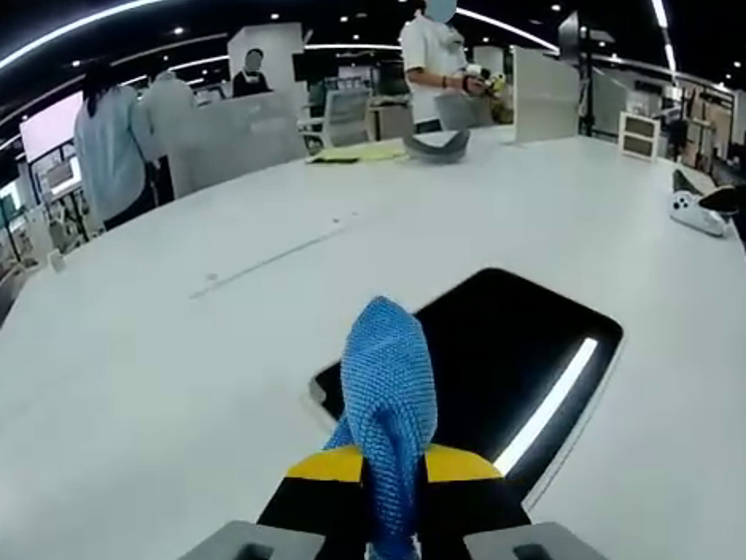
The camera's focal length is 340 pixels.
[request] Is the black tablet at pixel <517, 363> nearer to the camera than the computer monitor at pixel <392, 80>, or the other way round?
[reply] The black tablet
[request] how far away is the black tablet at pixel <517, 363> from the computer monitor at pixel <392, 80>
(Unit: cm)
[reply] Approx. 639.4cm
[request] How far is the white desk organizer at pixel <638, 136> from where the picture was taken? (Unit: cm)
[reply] Approx. 95.9cm
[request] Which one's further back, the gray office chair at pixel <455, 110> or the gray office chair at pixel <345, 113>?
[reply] The gray office chair at pixel <345, 113>
